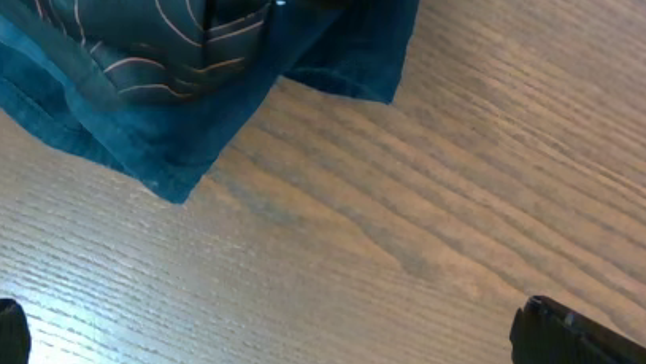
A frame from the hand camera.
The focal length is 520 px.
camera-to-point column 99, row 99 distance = 20 cm
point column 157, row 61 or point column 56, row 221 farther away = point column 56, row 221
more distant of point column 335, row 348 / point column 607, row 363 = point column 335, row 348
